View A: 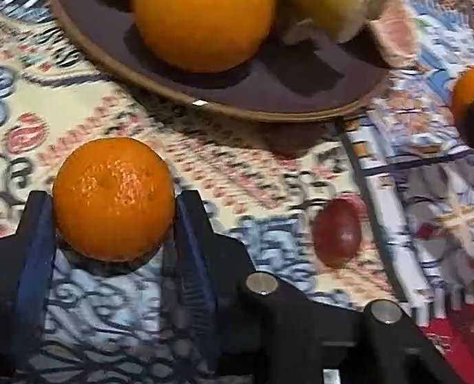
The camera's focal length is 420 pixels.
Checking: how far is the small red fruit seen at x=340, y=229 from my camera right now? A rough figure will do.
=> approximately 0.16 m
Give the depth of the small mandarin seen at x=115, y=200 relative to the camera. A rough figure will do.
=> approximately 0.11 m
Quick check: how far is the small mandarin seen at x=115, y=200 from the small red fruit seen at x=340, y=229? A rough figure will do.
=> approximately 0.09 m
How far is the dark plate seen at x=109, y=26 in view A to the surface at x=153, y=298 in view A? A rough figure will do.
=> approximately 0.12 m
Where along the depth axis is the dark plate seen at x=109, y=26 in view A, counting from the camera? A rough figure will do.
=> approximately 0.17 m
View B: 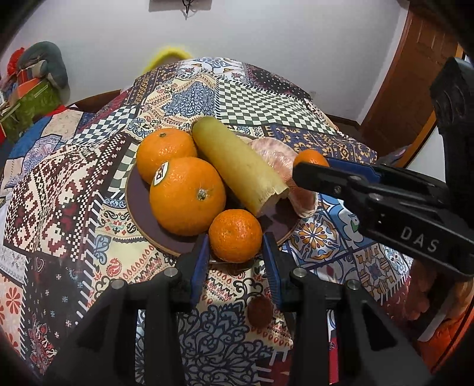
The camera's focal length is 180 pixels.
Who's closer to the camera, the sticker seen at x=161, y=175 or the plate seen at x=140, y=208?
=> the sticker
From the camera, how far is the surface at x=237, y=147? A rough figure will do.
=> approximately 0.14 m
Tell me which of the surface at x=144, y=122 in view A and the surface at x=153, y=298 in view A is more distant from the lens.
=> the surface at x=144, y=122 in view A
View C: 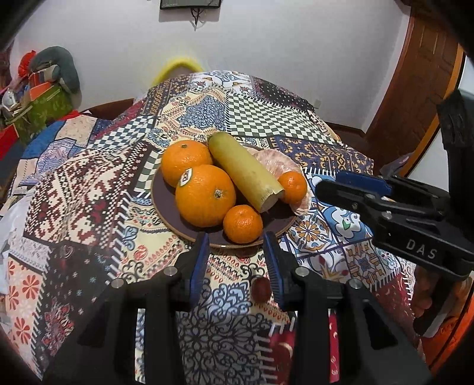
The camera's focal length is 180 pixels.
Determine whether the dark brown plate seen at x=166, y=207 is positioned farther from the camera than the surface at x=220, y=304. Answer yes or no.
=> yes
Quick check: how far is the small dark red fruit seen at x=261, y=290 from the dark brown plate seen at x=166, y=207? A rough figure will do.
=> approximately 0.13 m
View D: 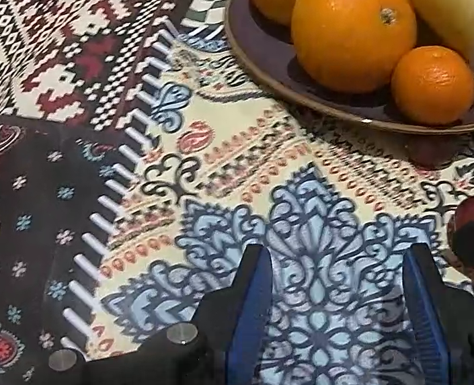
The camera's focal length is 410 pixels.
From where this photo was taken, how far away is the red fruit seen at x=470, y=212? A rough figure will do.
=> approximately 0.15 m
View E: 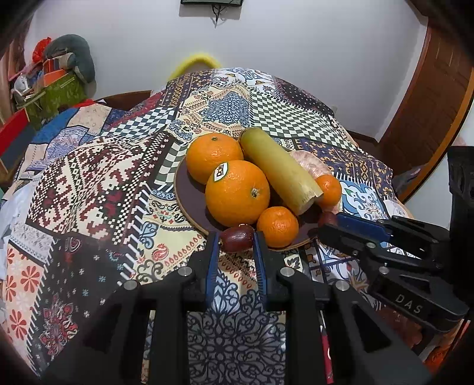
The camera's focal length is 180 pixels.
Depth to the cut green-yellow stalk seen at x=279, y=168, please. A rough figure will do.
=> approximately 0.16 m
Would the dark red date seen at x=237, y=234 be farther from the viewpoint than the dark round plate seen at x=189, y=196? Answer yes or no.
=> no
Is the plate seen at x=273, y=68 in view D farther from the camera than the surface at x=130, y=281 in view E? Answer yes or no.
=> yes
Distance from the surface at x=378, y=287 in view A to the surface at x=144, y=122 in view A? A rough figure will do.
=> approximately 0.12 m
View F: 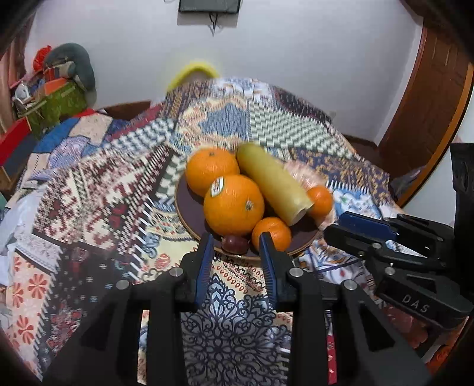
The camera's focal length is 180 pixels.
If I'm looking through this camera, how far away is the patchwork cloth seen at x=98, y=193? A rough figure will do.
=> approximately 0.19 m
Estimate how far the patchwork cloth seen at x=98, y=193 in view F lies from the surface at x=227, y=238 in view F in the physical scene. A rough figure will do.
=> approximately 0.19 m
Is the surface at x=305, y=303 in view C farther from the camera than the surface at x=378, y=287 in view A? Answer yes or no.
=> no
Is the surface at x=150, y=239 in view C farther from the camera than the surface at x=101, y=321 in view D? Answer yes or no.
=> yes
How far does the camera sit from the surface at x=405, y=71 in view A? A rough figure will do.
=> approximately 0.24 m
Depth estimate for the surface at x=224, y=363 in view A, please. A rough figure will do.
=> approximately 0.08 m
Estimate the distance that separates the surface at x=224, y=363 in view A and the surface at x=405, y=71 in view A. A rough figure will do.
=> approximately 0.22 m
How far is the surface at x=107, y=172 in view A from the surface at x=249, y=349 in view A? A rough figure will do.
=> approximately 0.06 m
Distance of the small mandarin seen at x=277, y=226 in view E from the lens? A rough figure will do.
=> approximately 0.14 m
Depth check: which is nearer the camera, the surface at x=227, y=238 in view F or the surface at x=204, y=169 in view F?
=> the surface at x=227, y=238 in view F
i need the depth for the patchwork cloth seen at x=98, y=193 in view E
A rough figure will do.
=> approximately 0.16 m
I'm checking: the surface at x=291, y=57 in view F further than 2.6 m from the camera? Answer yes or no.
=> no
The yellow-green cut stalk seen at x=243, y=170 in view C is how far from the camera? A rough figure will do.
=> approximately 0.17 m
